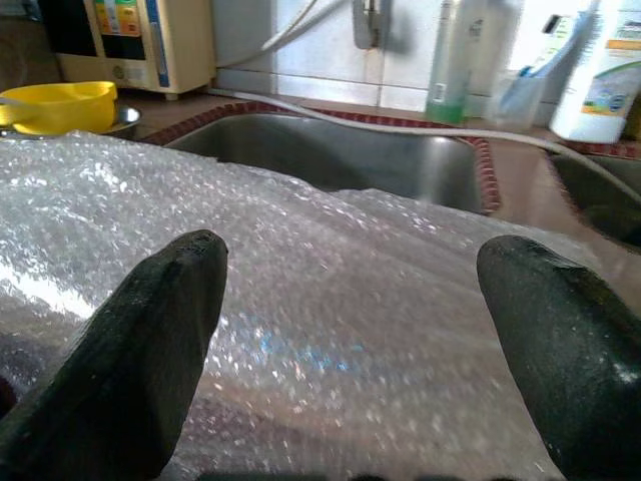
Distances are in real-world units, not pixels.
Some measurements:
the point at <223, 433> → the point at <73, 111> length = 37 cm.
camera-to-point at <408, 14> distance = 63 cm.
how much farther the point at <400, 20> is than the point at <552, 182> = 19 cm.
